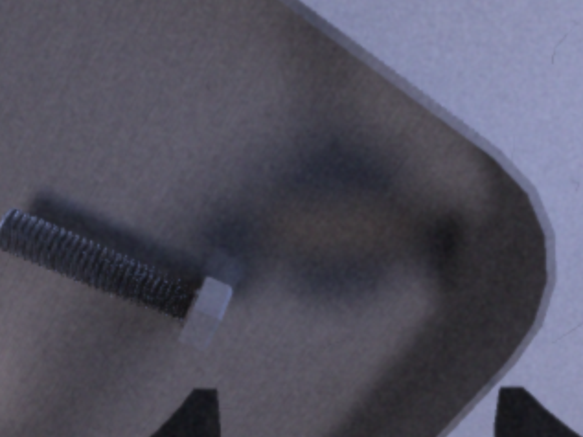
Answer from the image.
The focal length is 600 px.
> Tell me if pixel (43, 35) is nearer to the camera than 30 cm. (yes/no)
yes
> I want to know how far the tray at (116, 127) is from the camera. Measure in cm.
about 16.0 cm
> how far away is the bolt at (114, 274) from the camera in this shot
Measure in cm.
about 16.0 cm
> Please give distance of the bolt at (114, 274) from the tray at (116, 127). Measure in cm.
about 3.8 cm
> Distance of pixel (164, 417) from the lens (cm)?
about 18.9 cm
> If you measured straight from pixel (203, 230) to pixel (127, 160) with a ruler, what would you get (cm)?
about 2.7 cm
